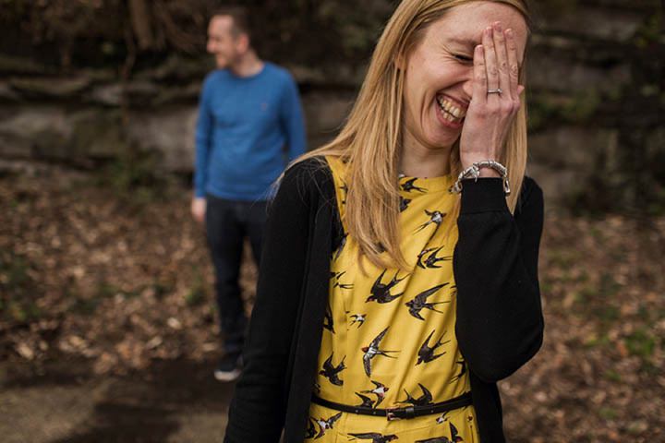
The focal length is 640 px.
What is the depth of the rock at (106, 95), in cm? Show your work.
Edge pixels: (89, 96), (124, 96)
True span ≈ 36.2 cm
Span in pixels = 124 - 89 = 35 px
Distance = focal length · true span / span in pixels = 640 · 36.2 / 35 = 661.9 cm
